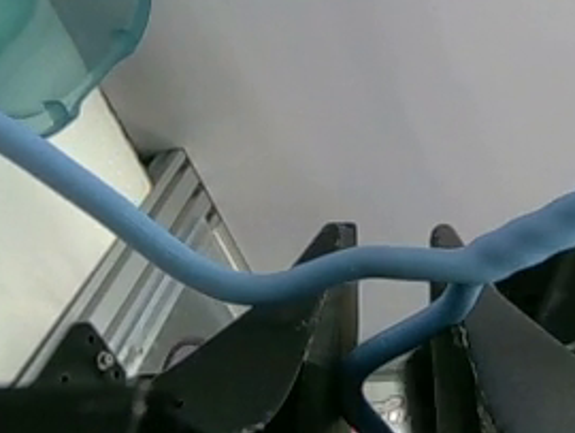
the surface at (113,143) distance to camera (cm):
74
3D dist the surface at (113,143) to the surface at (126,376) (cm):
19
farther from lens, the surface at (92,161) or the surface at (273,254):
surface at (273,254)
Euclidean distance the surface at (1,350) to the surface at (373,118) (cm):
35
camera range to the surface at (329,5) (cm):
67
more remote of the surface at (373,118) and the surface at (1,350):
surface at (373,118)
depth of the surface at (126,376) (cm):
70
